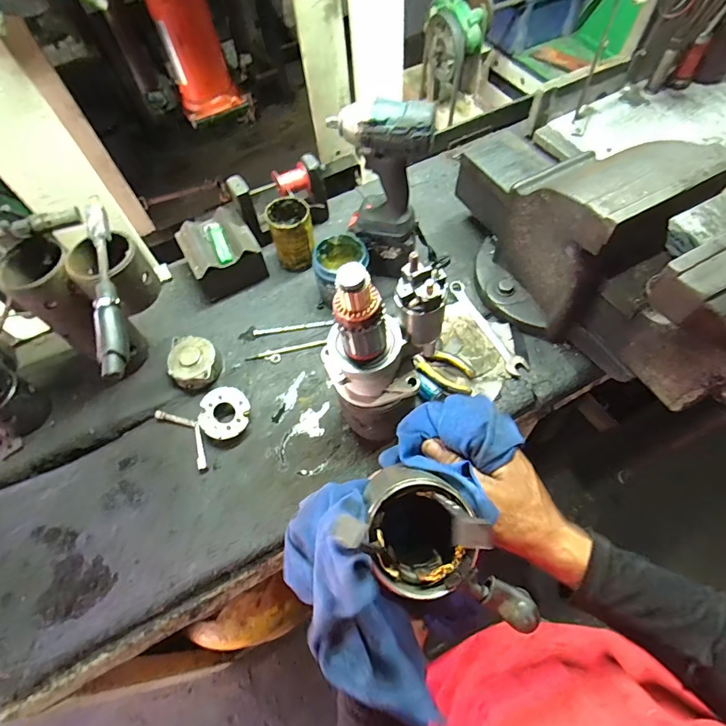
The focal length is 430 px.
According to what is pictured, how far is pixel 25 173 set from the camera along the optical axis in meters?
0.710

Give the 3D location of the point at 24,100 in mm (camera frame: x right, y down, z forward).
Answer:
(-514, -398, 646)

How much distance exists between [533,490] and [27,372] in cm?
81.1

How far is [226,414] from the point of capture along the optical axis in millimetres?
671

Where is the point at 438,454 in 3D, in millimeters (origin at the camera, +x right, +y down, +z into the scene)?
(65, 78, 363)

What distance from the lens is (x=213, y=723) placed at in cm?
115.9

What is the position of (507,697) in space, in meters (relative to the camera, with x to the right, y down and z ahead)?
(0.121, 0.281, 0.357)

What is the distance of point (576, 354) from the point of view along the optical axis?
684mm

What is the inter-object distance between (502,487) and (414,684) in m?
0.146

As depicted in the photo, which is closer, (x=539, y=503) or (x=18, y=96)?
(x=539, y=503)

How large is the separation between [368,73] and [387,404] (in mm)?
718

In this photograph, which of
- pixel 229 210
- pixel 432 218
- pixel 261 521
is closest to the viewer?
pixel 261 521

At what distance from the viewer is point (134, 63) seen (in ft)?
2.628

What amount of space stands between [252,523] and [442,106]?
1175mm

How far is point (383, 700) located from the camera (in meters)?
0.268

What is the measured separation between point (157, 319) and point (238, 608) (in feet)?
1.939

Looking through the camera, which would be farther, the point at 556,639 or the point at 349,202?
the point at 349,202

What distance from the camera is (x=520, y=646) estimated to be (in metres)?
0.461

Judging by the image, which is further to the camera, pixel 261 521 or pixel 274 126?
pixel 274 126

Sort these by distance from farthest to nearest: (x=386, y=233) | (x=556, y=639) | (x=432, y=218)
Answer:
(x=432, y=218), (x=386, y=233), (x=556, y=639)

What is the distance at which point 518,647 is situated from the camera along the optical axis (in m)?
0.458

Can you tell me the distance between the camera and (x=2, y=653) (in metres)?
0.540

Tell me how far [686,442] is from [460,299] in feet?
4.004
